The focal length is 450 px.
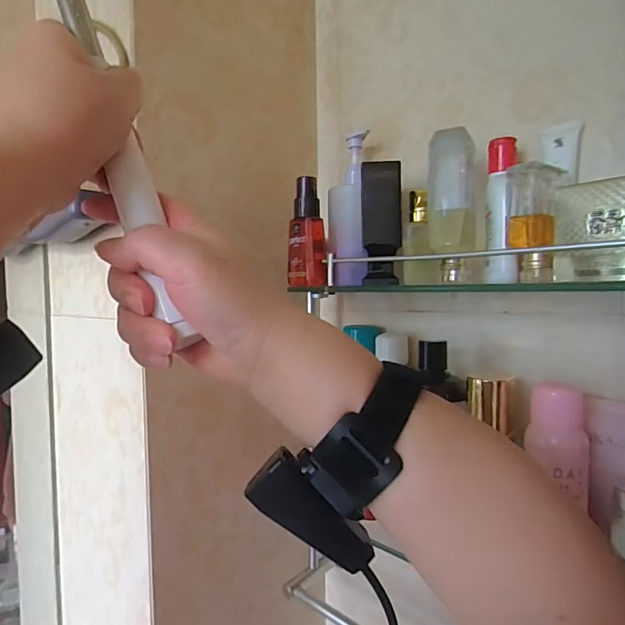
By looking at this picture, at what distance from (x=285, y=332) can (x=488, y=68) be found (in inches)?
15.12

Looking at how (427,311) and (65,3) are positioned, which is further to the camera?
(427,311)

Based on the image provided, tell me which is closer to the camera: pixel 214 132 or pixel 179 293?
pixel 179 293

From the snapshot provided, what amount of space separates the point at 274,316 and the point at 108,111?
0.419ft

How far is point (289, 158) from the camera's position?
1.857 ft

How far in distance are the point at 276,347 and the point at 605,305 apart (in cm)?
32.4

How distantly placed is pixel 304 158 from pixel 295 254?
0.547 feet

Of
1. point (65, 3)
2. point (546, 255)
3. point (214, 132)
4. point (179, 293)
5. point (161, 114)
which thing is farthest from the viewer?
point (214, 132)

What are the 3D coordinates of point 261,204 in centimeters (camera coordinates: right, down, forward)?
(-6.0, -12.7, 53.1)

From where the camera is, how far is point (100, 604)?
523 millimetres

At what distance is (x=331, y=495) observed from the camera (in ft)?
0.738

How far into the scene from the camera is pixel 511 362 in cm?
43.5

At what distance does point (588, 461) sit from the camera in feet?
1.097

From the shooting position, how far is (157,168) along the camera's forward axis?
17.22 inches

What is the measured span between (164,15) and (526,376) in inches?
19.12

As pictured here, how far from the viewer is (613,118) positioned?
1.235 ft

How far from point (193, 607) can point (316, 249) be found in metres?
0.402

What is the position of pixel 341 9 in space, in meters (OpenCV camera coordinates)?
(0.036, -0.376, 0.561)

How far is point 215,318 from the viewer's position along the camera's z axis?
8.41 inches

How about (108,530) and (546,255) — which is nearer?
(546,255)

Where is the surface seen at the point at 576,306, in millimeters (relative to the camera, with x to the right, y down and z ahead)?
(241, -6, 411)

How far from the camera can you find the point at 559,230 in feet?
1.108

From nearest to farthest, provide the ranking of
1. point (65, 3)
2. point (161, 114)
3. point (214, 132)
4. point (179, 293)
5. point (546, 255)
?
point (179, 293) < point (65, 3) < point (546, 255) < point (161, 114) < point (214, 132)
